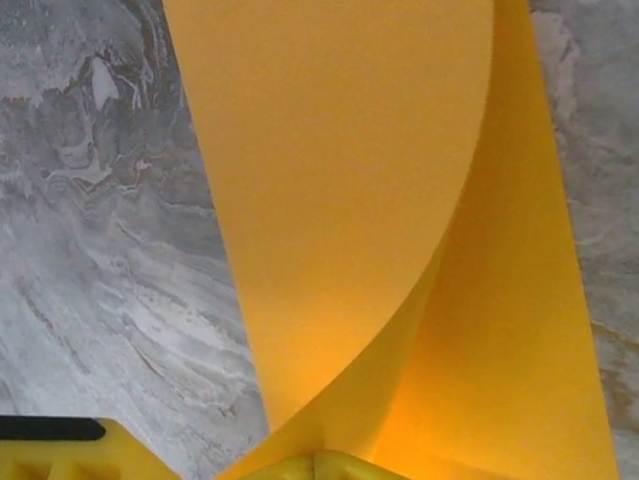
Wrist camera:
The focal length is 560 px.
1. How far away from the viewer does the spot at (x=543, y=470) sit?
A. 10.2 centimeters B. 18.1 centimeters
A
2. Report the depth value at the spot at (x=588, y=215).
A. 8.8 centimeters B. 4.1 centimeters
A
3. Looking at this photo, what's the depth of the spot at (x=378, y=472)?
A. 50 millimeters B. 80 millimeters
B
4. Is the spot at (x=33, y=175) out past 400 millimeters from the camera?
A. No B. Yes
A
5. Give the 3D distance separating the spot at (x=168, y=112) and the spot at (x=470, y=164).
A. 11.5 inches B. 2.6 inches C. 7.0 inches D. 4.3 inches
D
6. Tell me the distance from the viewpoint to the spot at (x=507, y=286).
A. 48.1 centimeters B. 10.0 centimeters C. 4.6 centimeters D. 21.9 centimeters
B
